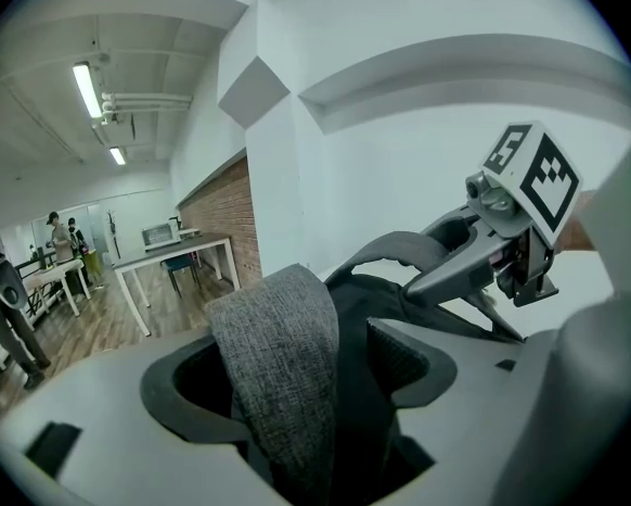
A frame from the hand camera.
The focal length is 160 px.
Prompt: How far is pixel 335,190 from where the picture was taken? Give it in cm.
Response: It's 74.1 cm away.

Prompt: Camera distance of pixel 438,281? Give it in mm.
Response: The camera is 119 mm from pixel 438,281.

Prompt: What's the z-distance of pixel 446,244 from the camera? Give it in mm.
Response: I'd say 177 mm.

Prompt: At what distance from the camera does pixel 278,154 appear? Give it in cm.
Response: 64.7 cm.

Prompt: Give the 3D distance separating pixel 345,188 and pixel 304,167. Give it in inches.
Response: It comes to 8.2 in.

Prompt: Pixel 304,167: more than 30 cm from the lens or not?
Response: yep

